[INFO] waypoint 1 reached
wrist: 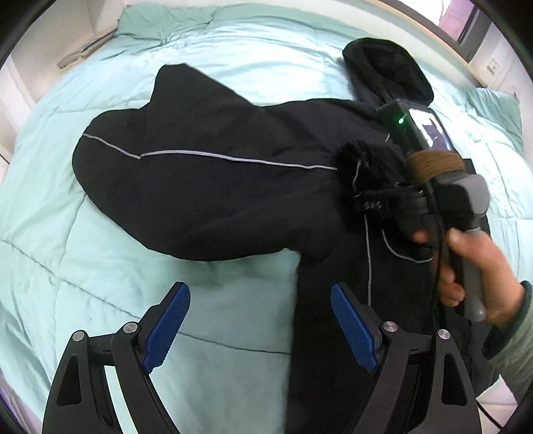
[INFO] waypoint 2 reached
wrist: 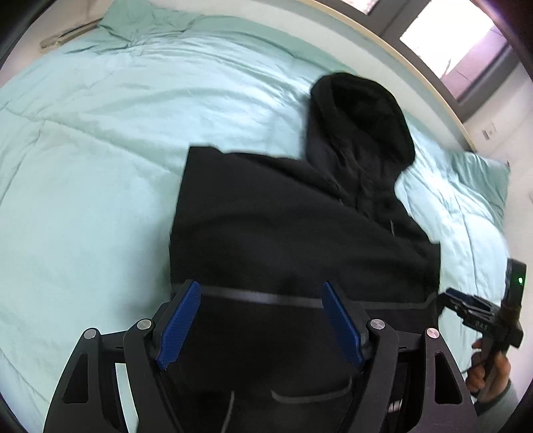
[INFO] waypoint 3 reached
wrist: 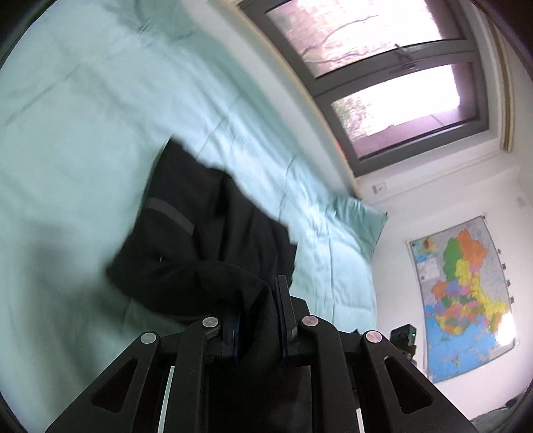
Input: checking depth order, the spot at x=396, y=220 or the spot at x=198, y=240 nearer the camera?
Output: The spot at x=198, y=240.
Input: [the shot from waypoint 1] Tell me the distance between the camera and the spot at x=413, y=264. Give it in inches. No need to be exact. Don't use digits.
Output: Nine inches.
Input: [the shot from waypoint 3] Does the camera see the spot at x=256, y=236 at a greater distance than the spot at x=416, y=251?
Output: No.
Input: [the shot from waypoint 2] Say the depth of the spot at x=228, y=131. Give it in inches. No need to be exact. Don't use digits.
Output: Eleven inches.
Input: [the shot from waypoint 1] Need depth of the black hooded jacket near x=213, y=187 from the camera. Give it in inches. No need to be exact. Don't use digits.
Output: Nine inches.
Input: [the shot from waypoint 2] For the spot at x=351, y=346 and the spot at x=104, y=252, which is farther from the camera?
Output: The spot at x=104, y=252.
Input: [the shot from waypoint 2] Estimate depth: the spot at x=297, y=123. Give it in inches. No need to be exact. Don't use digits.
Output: Fourteen inches.
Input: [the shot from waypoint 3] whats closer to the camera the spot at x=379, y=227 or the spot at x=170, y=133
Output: The spot at x=170, y=133.
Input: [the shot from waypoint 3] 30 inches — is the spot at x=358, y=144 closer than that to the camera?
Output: No.
